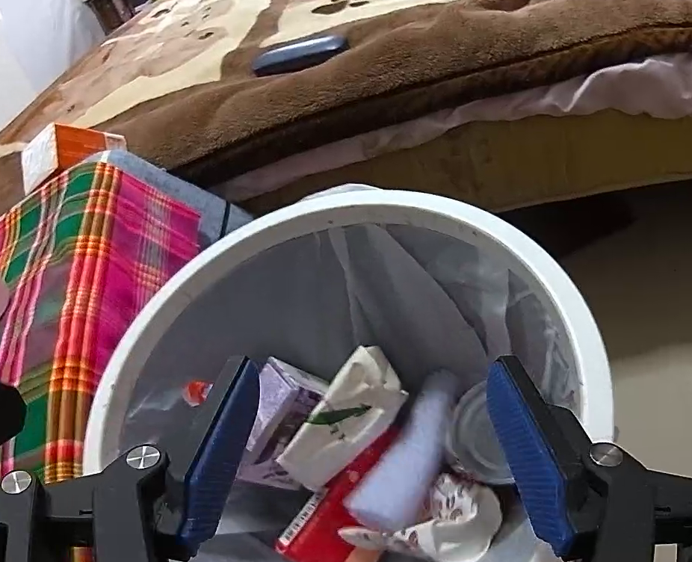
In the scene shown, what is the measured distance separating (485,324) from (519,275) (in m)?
0.056

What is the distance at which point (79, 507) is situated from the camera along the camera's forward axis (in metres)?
0.066

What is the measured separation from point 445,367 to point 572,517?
0.226m

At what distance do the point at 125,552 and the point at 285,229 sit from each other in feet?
0.700

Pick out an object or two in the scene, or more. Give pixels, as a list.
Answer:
- can (480, 433)

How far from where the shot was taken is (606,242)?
0.749m

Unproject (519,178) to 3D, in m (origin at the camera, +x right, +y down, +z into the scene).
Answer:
(0.209, -0.122, 0.522)

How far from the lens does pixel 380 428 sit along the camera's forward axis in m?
0.255

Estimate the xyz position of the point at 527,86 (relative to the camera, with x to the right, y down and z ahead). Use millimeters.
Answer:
(199, -212, 445)

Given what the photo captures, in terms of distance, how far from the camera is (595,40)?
0.411 m

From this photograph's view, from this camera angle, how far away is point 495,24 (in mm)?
440

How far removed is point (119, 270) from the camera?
33.9cm

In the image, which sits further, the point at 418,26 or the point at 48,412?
the point at 418,26

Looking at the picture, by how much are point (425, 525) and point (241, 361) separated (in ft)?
0.520

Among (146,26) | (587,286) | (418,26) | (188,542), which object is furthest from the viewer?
(146,26)

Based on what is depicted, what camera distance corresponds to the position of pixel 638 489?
6.3cm

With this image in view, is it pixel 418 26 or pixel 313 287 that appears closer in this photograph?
pixel 313 287

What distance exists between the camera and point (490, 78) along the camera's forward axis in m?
0.445
